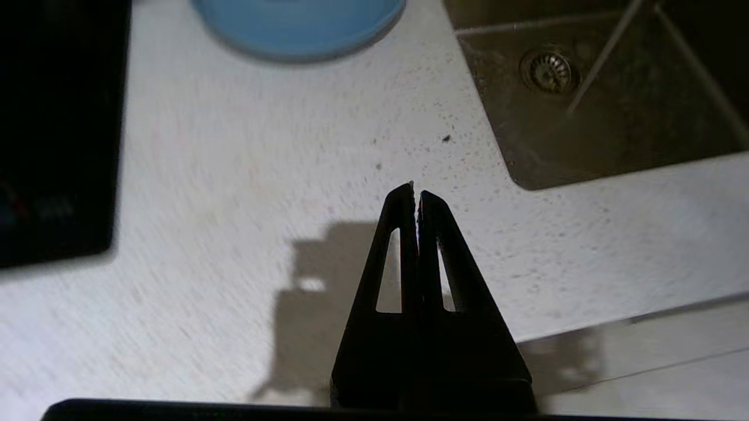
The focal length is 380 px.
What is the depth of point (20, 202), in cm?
24.8
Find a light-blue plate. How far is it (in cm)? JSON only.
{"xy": [298, 26], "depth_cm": 32.6}
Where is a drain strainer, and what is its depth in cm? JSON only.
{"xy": [547, 71], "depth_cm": 33.3}
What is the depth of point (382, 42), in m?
0.32
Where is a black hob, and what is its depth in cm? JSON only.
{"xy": [56, 129], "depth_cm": 27.0}
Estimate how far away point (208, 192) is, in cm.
25.9
